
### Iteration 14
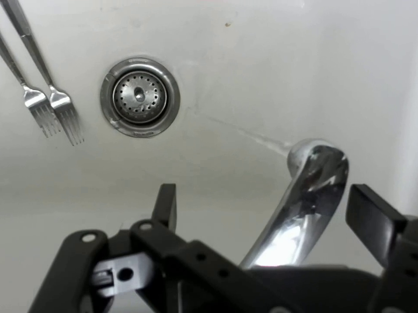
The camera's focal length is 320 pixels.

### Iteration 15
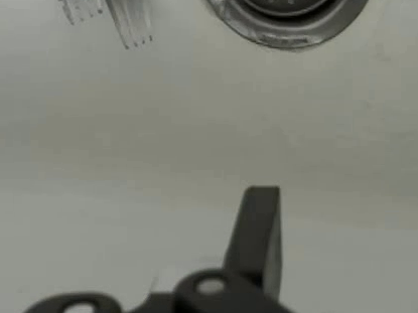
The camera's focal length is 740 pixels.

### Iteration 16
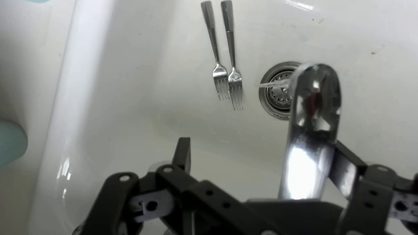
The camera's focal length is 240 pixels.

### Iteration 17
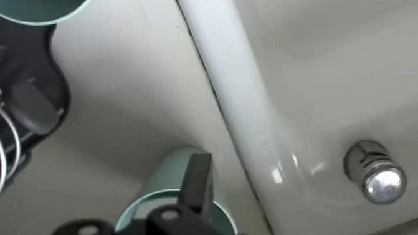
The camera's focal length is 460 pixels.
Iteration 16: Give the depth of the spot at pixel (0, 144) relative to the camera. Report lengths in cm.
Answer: 29.5
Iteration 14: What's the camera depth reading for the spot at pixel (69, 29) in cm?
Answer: 42.1
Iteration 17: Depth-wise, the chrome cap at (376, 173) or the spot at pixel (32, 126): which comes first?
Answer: spot at pixel (32, 126)
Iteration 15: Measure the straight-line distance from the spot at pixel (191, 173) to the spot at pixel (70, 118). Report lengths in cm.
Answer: 8.3
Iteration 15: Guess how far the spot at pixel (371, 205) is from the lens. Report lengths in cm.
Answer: 49.4
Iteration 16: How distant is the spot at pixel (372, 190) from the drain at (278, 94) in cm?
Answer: 40.3
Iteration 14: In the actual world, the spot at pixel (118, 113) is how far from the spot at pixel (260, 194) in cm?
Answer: 26.1
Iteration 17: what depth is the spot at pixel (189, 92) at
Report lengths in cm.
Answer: 42.7
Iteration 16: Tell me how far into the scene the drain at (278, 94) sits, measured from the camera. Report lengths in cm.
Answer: 48.1
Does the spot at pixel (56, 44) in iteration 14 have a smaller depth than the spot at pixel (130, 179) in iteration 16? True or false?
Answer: false
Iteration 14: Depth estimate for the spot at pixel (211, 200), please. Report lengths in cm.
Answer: 51.7
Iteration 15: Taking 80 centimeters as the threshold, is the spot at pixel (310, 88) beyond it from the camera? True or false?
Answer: false
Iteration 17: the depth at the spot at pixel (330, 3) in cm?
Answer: 57.9
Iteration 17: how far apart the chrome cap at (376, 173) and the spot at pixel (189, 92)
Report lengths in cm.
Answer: 18.5
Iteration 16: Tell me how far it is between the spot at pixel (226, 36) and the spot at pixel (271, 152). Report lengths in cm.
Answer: 24.8
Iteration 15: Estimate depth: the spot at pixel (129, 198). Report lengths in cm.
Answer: 50.0
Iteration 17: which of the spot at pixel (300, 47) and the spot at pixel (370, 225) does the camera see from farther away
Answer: spot at pixel (300, 47)
